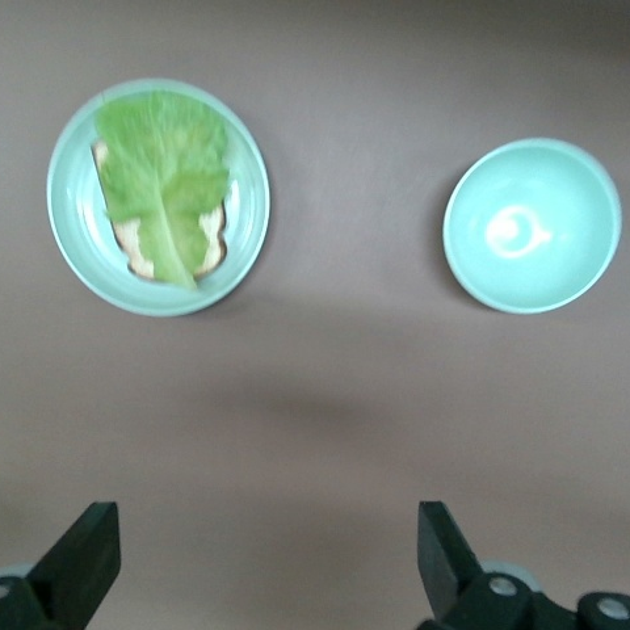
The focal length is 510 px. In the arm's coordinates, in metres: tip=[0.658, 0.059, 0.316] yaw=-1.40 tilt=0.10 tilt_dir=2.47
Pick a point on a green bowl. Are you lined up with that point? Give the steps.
Green bowl: at (532, 222)
Where the gripper would land: (317, 334)
Offset right in the picture ≈ 0.188 m
Offset up in the picture ≈ 0.100 m
Picture right, in the arm's axes = (cos(yaw), sin(yaw)) = (cos(-1.40), sin(-1.40)) = (0.170, -0.985)
Picture up, in the arm's axes = (-sin(yaw), cos(yaw)) = (0.985, 0.170)
Move = offset right · picture right + offset up · picture up = 0.188 · (0.170, -0.985) + 0.100 · (0.985, 0.170) = (0.130, -0.168) m
Target = tip + move = (0.658, 0.059) + (0.130, -0.168) = (0.788, -0.109) m
Distance to move = √(0.130² + (-0.168)²) = 0.212 m
Lined up (within 0.02 m)? 0.212 ≥ 0.02, so no
